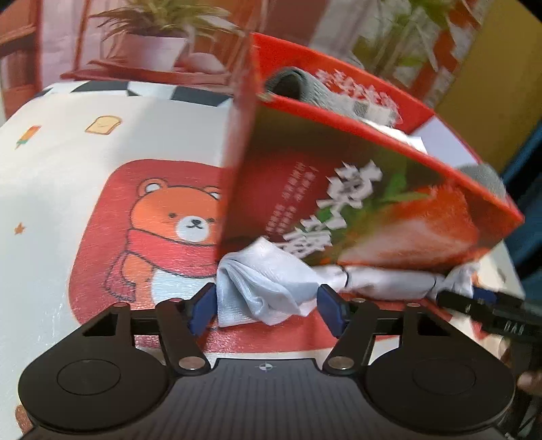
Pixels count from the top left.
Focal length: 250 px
<question>Tell me how far into the scene the spot at pixel (130,70) sits, measured from the camera. (in cm) Return JSON.</question>
<answer>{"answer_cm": 40.6}</answer>
<question>Check which of the spot at pixel (409,329) and the spot at pixel (333,33) is farther from the camera. Return JSON.</question>
<answer>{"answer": "spot at pixel (333,33)"}</answer>
<question>how far away is the spot at pixel (353,270) from the spot at pixel (446,287)
(in cm) Return JSON.</question>
<answer>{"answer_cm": 11.4}</answer>
<question>Find the depth of the spot at pixel (446,287). (in cm) Return JSON.</question>
<answer>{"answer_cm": 19.9}</answer>
